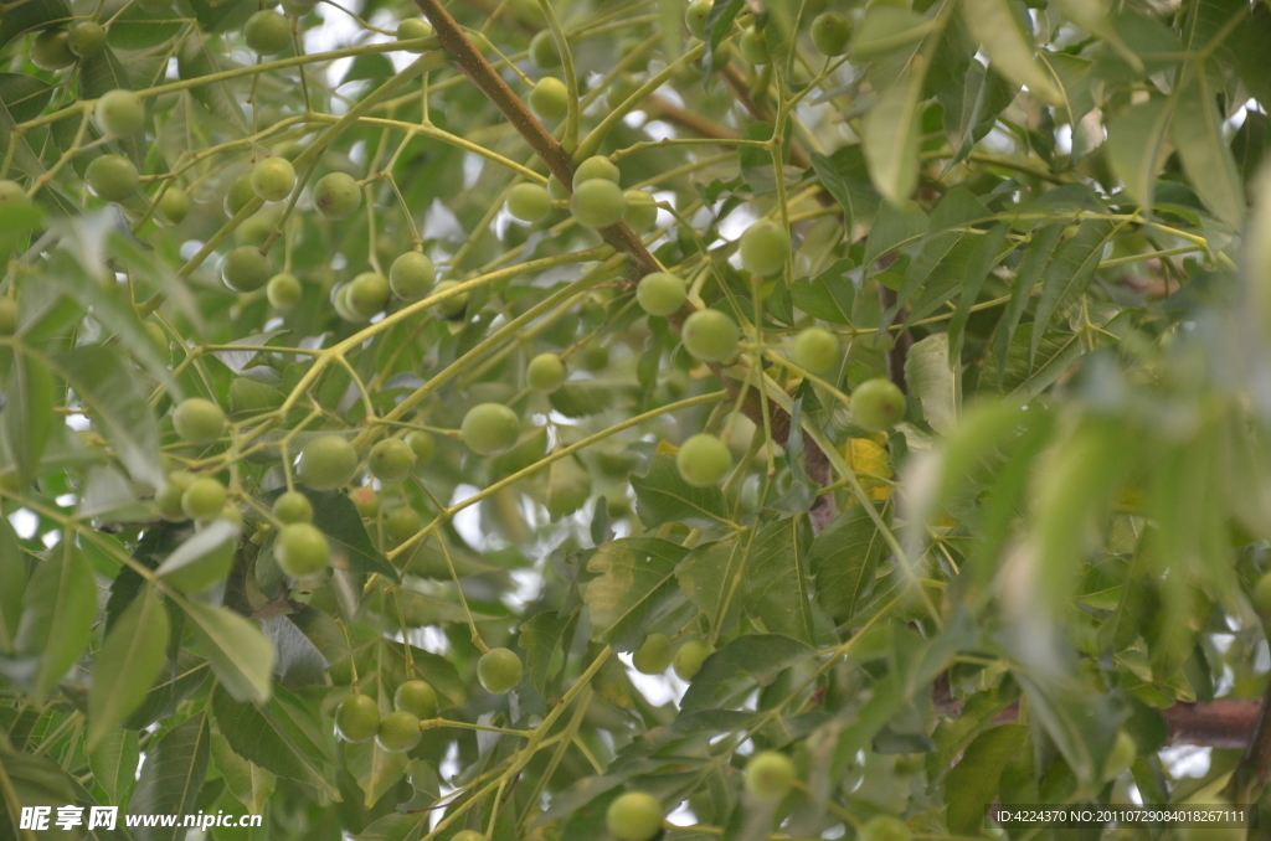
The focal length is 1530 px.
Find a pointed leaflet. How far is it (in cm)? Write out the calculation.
Pixel: (127, 664)
Opposite edges: (91, 747), (157, 594)
Apparent size = √((157 − 91)² + (747 − 594)²) = 167 px
Actual size ≈ 5.2 cm
Depth = focal length × actual size ÷ apparent size = 1530 × 5.2 ÷ 167 = 47.6 cm
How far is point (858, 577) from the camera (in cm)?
60.4
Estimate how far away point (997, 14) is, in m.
0.469
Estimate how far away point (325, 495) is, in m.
0.573
